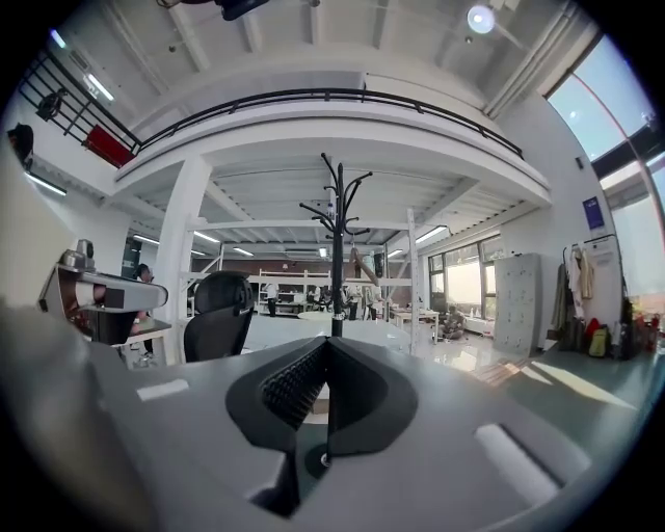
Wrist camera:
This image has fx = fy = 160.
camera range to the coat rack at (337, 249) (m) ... 0.68
